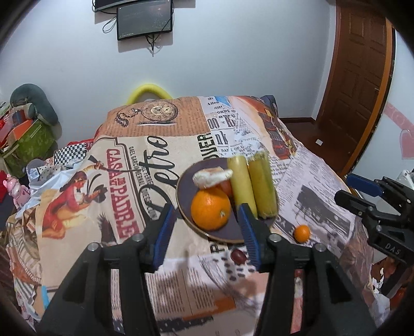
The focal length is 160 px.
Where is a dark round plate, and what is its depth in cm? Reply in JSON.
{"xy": [227, 231], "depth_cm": 24.0}
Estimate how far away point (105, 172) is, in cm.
31.7
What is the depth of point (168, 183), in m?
0.317
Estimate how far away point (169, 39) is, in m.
0.875
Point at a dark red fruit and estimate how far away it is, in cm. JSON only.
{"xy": [238, 256], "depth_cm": 20.9}
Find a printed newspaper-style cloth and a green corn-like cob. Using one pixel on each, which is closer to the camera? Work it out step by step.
Printed newspaper-style cloth: at (130, 180), depth ≈ 31.4 cm
Green corn-like cob: at (261, 191), depth ≈ 24.1 cm
Compare the depths: 24.1 < 31.4
Closer to the camera: green corn-like cob
